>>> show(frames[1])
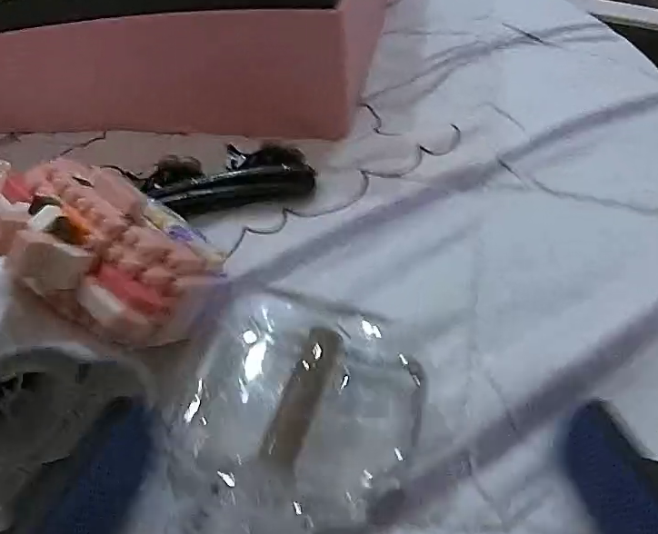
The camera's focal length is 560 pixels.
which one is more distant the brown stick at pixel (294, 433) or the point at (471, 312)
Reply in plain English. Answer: My answer is the point at (471, 312).
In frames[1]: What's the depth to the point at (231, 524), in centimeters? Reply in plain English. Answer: Somewhere near 9.4 cm.
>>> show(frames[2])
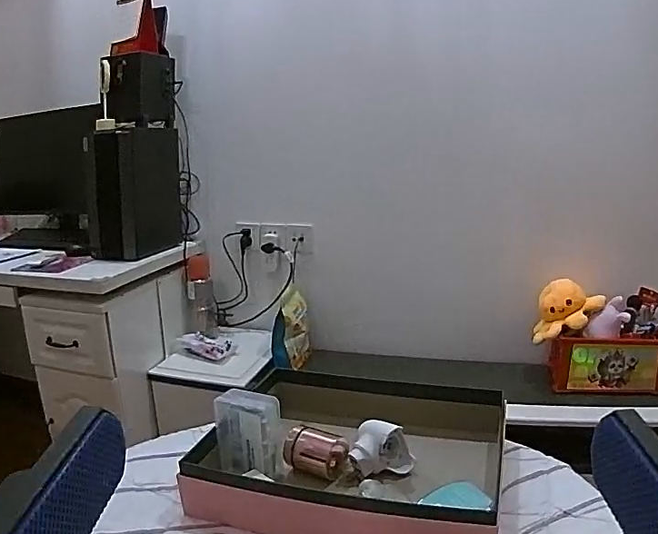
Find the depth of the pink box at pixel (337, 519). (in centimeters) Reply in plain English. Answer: That's 41.4 cm.
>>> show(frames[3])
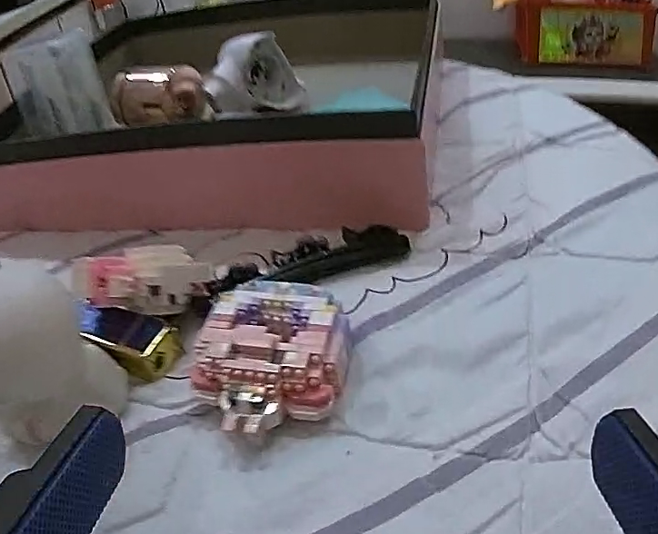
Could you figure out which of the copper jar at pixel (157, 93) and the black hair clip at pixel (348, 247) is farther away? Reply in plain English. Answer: The farther one is the copper jar.
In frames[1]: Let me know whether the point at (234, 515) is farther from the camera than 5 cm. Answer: yes
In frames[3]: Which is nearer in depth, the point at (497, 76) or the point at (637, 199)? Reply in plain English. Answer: I'd say the point at (637, 199).
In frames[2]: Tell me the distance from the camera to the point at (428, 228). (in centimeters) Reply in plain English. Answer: Close to 155.8 cm.
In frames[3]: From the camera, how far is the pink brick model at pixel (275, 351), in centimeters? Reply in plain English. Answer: I'd estimate 17.3 cm.
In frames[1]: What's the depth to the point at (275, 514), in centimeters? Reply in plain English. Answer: Roughly 9.7 cm.
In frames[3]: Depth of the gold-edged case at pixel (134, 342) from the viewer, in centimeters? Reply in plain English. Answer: 19.8 cm from the camera.
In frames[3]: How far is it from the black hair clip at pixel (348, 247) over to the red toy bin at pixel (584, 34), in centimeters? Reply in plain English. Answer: Roughly 111.2 cm in a straight line.
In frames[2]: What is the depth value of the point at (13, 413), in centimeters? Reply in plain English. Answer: Close to 197.7 cm.
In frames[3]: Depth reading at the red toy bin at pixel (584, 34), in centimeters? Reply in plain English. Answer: It's roughly 105.5 cm from the lens.
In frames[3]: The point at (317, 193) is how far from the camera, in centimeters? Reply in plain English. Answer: The camera is 24.1 cm from the point at (317, 193).
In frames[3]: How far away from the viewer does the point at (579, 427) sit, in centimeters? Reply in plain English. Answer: Looks like 15.4 cm.
